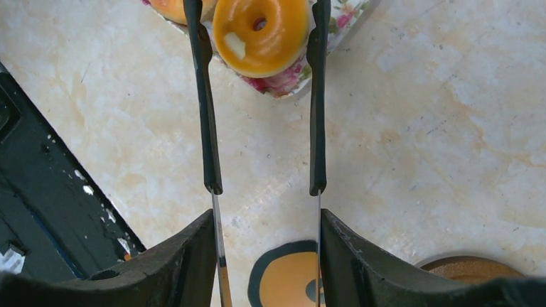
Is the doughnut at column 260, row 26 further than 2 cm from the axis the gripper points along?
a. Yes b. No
a
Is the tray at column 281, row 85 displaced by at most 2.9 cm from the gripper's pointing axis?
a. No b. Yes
b
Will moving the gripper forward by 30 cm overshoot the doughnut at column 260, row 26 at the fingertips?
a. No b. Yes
b
